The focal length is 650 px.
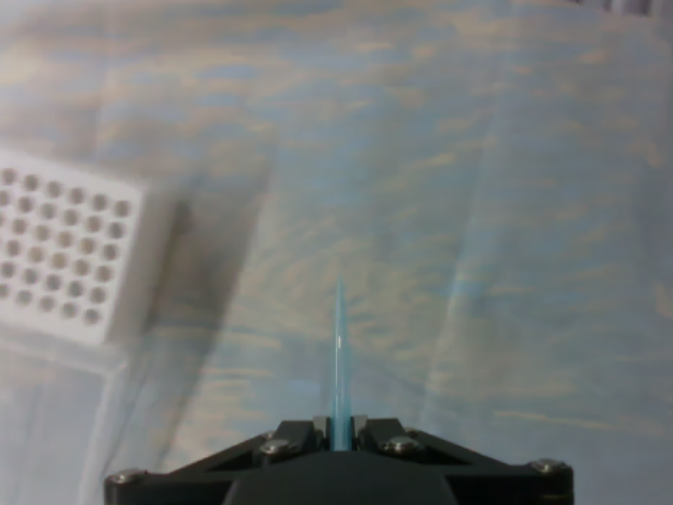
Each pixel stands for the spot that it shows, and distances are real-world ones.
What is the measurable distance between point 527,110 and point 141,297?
22.8 centimetres

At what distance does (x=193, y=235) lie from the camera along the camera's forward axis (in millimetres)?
354

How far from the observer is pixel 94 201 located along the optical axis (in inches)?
11.76

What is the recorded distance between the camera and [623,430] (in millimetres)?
363

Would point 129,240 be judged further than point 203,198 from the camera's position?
No

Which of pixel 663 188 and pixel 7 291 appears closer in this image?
pixel 7 291

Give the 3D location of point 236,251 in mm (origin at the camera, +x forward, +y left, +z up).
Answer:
(355, 54, 1)

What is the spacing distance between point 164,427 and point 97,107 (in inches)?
6.89

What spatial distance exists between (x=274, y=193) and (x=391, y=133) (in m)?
0.071

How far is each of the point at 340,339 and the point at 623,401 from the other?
0.161 meters

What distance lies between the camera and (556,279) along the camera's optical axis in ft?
1.176

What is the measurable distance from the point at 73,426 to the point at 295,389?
0.396 ft

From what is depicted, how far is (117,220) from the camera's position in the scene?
0.979 ft

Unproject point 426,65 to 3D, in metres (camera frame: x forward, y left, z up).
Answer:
(0.353, -0.049, 0.101)

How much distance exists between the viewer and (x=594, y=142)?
14.03 inches

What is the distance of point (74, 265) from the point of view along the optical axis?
0.980 feet

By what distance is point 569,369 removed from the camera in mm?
361

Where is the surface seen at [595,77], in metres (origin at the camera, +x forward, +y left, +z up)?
(0.355, -0.142, 0.096)

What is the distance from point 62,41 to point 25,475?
0.232 meters

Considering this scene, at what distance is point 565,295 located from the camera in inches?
14.13

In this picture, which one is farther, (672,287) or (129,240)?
(672,287)
